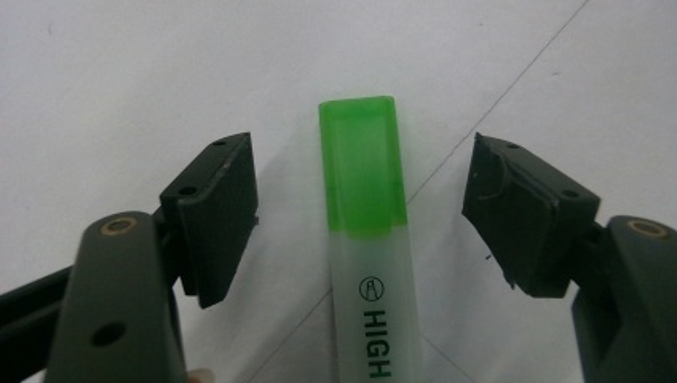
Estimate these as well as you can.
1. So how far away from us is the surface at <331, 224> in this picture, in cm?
10.2
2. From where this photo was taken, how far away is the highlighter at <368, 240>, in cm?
9.9
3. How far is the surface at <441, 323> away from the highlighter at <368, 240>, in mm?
39
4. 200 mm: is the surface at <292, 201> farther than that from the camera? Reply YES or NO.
NO
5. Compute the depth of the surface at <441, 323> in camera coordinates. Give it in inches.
4.4
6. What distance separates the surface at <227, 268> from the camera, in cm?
8.2
